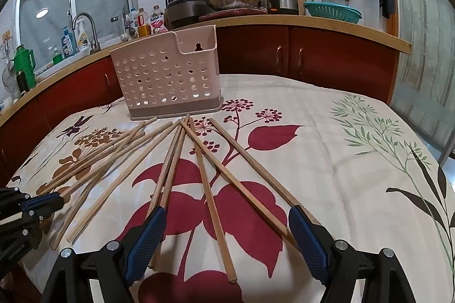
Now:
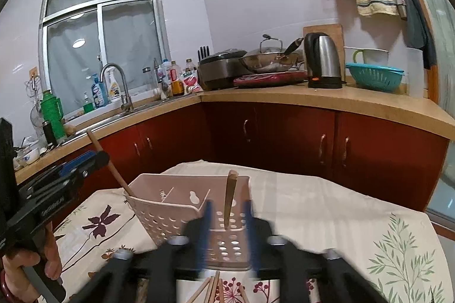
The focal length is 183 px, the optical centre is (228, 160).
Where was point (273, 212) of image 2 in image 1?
[235, 86]
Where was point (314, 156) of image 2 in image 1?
[272, 66]
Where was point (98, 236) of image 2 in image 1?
[72, 134]
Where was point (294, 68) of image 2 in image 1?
[256, 8]
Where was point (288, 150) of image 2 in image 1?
[248, 65]
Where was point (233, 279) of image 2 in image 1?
[203, 117]
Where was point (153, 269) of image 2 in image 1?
on the gripper
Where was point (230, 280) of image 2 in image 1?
[200, 119]
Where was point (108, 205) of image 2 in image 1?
[82, 116]
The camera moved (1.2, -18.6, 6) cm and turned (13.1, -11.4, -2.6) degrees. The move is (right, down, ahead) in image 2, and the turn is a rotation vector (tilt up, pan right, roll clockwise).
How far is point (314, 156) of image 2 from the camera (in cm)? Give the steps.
In image 1: (272, 66)
Lens distortion: too large to triangulate
Estimated depth ≈ 56.1 cm
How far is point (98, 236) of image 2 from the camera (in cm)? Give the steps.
In image 1: (72, 134)
Lens distortion: too large to triangulate
Estimated depth ≈ 34.1 cm
